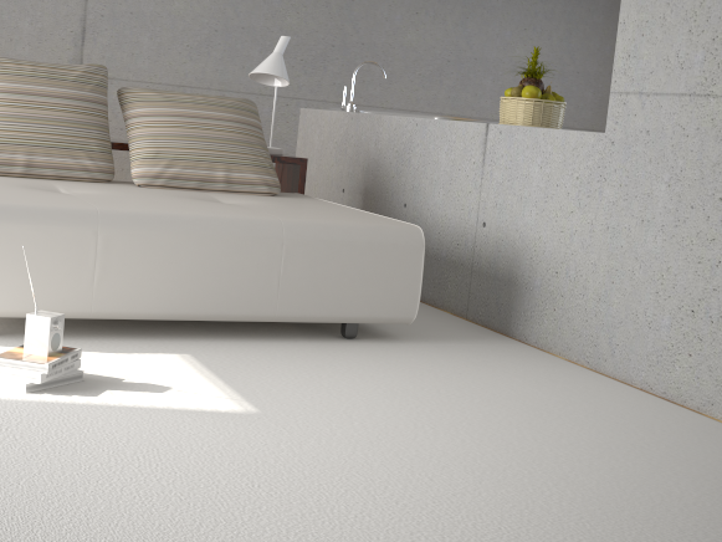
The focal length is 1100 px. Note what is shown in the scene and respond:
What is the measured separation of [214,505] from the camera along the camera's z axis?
2.68m

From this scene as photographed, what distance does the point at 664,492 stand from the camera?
317cm

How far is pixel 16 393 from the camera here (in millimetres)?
3447

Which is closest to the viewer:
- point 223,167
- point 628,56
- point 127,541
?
point 127,541

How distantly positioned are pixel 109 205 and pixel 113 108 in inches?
155

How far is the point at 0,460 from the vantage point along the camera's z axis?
2.82m

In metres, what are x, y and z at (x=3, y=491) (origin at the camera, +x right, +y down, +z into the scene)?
(-0.85, 0.52, 2.61)

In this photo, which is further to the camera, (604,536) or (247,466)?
(247,466)

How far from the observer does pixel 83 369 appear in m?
3.83

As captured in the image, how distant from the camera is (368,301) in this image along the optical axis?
4.77 meters

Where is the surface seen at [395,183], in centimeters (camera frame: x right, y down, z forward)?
(20, -52, 645)

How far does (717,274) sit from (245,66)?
5.15 metres

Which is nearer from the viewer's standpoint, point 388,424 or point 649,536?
point 649,536

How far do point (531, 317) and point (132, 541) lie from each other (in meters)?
3.09

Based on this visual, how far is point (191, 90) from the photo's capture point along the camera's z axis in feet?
27.4

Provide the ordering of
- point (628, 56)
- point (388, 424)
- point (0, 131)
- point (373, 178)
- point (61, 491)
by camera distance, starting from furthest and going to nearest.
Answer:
point (373, 178), point (0, 131), point (628, 56), point (388, 424), point (61, 491)

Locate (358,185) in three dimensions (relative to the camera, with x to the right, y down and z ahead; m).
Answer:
(-0.02, -0.54, 6.90)

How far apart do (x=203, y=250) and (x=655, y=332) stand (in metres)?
1.84

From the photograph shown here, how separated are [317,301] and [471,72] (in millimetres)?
5175

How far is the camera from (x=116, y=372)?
384 centimetres

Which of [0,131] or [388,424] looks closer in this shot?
[388,424]

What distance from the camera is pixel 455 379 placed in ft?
14.1

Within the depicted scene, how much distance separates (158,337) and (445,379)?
1.18m
